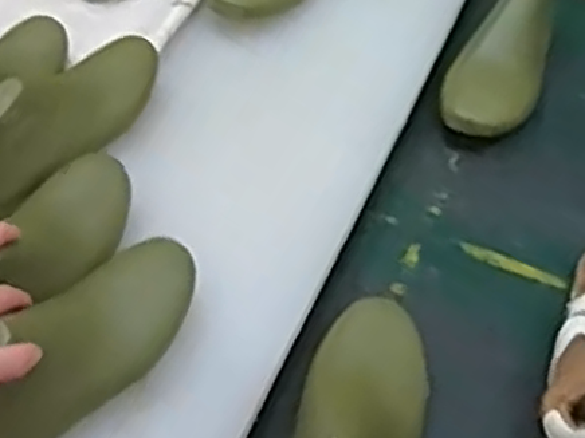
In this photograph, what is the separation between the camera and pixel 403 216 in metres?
0.804

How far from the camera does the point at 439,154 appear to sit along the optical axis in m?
0.863

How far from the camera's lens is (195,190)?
28.64 inches

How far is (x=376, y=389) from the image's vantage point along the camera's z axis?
618 millimetres

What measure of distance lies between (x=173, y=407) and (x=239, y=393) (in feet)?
0.166

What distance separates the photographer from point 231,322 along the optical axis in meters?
0.650

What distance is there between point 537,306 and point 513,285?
0.97 inches

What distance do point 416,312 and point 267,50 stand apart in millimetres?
296

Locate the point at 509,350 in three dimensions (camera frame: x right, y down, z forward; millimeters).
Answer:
(157, 100, 734)

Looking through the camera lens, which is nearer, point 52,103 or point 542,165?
point 52,103

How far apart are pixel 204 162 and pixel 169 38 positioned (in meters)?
0.189

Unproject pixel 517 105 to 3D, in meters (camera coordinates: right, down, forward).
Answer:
(0.196, -0.106, 0.877)

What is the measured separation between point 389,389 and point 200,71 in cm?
36.0

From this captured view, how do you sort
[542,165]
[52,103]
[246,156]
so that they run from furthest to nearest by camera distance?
[542,165] > [246,156] > [52,103]

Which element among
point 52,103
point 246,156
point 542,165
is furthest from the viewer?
point 542,165

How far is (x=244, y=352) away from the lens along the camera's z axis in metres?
0.639

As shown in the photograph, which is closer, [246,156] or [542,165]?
[246,156]

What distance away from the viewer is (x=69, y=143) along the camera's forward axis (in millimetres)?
715

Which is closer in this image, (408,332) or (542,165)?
(408,332)

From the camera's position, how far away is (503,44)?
0.907m

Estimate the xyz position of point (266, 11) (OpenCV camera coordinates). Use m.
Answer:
(-0.030, -0.211, 0.900)

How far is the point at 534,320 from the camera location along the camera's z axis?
755mm

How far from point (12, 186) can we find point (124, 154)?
4.02 inches
